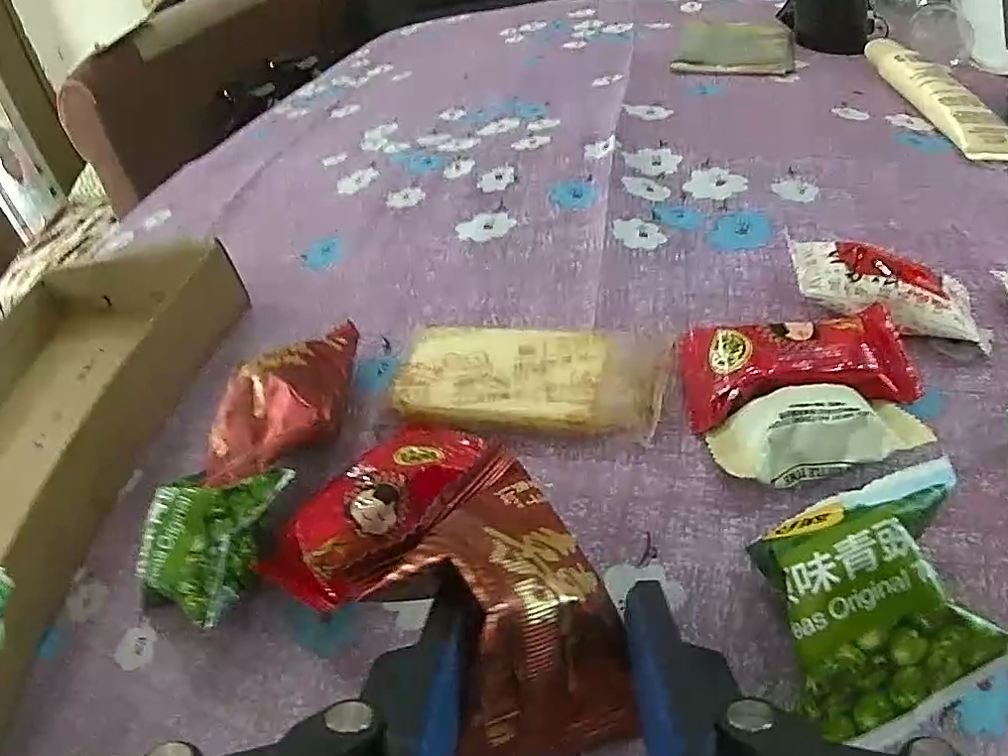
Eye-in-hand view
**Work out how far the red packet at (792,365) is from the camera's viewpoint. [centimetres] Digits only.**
15.6

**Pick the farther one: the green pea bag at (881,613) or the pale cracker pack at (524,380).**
pale cracker pack

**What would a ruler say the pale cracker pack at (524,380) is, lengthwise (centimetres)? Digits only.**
8.5

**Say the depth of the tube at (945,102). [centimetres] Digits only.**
24.4

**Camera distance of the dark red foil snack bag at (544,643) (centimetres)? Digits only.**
10.6

